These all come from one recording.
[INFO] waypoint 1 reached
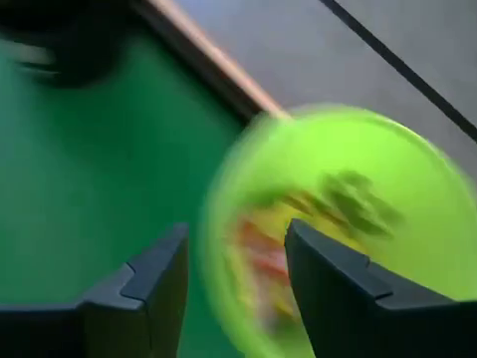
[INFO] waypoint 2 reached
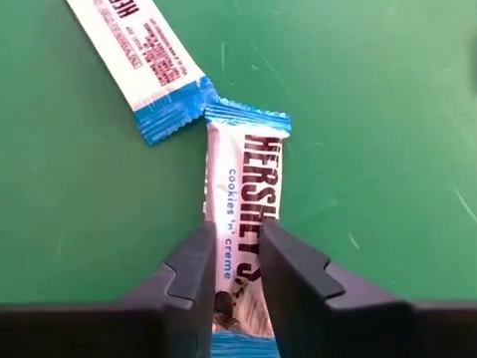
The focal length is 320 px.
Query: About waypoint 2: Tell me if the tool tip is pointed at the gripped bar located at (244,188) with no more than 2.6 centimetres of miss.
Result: yes
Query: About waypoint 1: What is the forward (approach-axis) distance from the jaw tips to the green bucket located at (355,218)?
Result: roughly 13.0 centimetres
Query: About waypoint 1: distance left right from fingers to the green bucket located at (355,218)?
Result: right: 10.3 centimetres
